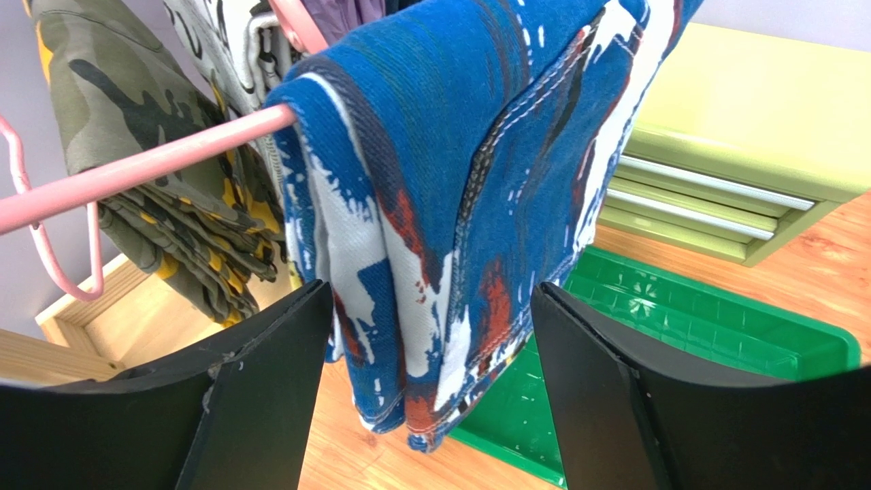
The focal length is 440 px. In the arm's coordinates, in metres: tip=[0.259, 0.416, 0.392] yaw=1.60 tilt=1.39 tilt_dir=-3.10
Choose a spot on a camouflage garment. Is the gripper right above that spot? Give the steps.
Camouflage garment: at (133, 113)
Spot straight below the gripper: (427, 293)
Error right in the picture ≈ -0.197 m
Error up in the picture ≈ 0.154 m
Picture right, in the arm's axes = (cos(yaw), sin(yaw)) = (cos(1.60), sin(1.60)) = (-0.029, 1.000)
Picture up, in the arm's axes = (-sin(yaw), cos(yaw)) = (-1.000, -0.029)
Move = error right * picture right + error up * picture up = -0.197 * (-0.029, 1.000) + 0.154 * (-1.000, -0.029) = (-0.148, -0.201) m
Target = tip + move = (0.259, 0.416) + (-0.148, -0.201) = (0.111, 0.215) m
Distance to move = sqrt((-0.148)^2 + (-0.201)^2) = 0.250 m
Lined up (within 0.02 m)? 0.250 >= 0.02, so no
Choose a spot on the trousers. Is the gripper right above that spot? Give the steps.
Trousers: at (450, 174)
Spot straight below the gripper: (427, 293)
Error right in the picture ≈ 0.010 m
Error up in the picture ≈ 0.014 m
Picture right, in the arm's axes = (cos(yaw), sin(yaw)) = (cos(1.60), sin(1.60)) = (-0.029, 1.000)
Picture up, in the arm's axes = (-sin(yaw), cos(yaw)) = (-1.000, -0.029)
Move = error right * picture right + error up * picture up = 0.010 * (-0.029, 1.000) + 0.014 * (-1.000, -0.029) = (-0.014, 0.010) m
Target = tip + move = (0.259, 0.416) + (-0.014, 0.010) = (0.245, 0.426) m
Distance to move = sqrt((-0.014)^2 + 0.010^2) = 0.017 m
Lined up (within 0.02 m)? 0.017 < 0.02, so yes
